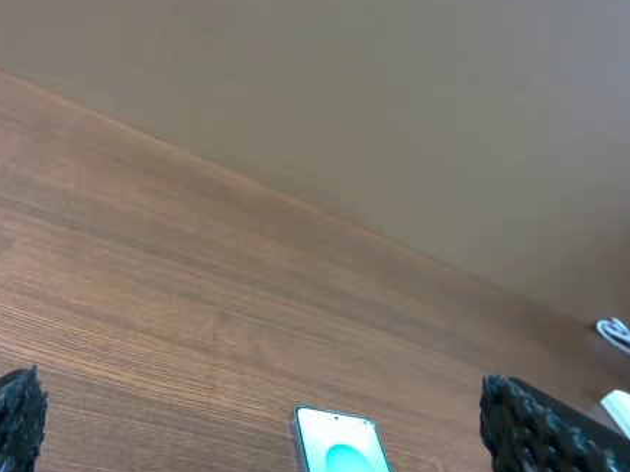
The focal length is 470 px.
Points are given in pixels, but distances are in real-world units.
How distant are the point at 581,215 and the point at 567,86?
216 millimetres

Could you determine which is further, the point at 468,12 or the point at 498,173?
the point at 498,173

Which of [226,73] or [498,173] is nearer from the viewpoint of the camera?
[226,73]

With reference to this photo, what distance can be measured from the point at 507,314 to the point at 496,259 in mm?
95

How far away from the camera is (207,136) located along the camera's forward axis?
0.591 meters

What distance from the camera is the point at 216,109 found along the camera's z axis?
1.879 feet

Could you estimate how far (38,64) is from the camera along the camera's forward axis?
0.512 meters

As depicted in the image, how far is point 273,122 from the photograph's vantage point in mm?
593

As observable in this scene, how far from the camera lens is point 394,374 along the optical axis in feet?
1.449

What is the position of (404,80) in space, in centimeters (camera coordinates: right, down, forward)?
(10.9, -19.3, 59.0)

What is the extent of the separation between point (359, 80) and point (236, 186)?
200 millimetres

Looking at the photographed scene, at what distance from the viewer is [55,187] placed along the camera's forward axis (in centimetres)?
39.2

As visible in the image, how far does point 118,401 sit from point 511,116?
58.5 cm

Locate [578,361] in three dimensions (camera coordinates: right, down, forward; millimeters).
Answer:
(380, 182, 716)

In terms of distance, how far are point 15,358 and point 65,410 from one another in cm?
4.3

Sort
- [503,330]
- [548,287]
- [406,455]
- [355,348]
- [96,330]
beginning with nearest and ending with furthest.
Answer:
1. [96,330]
2. [406,455]
3. [355,348]
4. [503,330]
5. [548,287]

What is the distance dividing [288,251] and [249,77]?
216mm

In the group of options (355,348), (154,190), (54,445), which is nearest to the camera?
(54,445)

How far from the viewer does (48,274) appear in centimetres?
31.3

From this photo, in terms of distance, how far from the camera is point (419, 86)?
23.50 inches

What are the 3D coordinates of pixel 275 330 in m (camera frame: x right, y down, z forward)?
(-0.034, 0.081, 0.401)

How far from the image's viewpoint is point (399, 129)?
62.5 centimetres

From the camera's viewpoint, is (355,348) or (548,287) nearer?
(355,348)
